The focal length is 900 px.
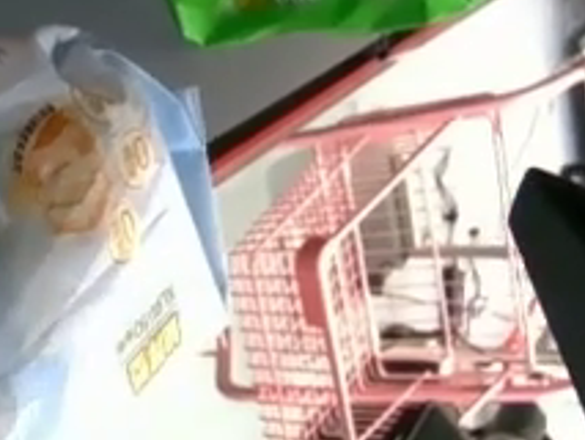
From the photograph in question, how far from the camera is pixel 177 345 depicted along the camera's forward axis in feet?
0.52

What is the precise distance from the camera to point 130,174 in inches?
5.56

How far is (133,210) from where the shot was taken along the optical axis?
5.54 inches

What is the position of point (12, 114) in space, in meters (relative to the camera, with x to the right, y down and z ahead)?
(-0.042, -0.016, 0.131)

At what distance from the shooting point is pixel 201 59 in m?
0.35

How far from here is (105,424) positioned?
138 mm

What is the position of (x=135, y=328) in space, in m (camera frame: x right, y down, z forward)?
(-0.025, 0.018, 0.143)

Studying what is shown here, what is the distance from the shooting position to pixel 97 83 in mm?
145

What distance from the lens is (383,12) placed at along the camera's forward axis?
315mm

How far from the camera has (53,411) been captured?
12.4cm

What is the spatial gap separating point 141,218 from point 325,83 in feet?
1.02

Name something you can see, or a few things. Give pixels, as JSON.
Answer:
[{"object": "red cart", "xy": [410, 301]}]
